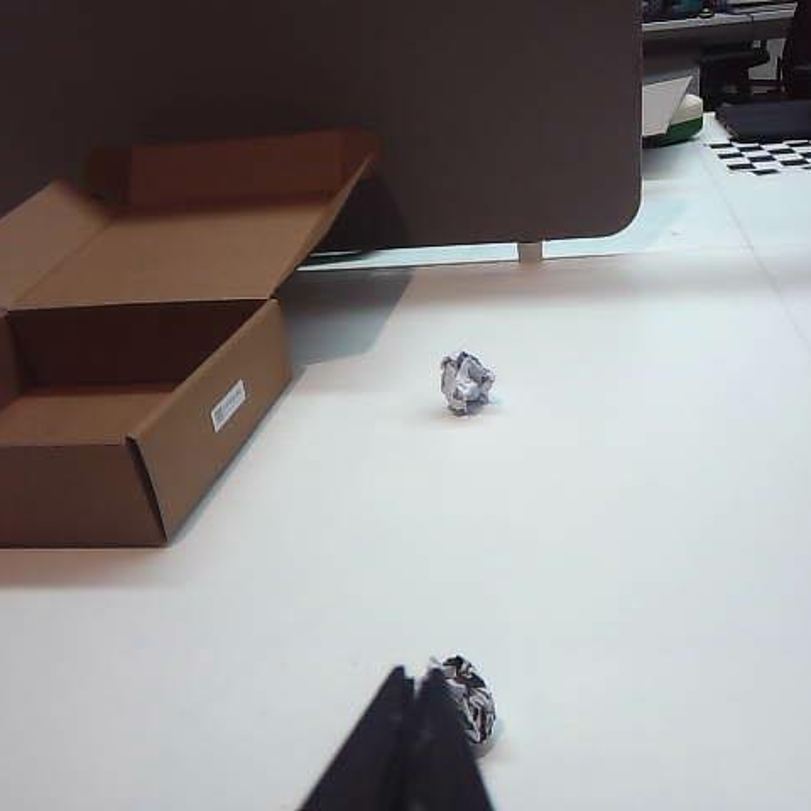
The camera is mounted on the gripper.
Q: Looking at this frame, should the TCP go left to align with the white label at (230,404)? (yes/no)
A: Yes
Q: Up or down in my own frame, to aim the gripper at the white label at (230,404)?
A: Down
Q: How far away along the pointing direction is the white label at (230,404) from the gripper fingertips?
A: 316 mm
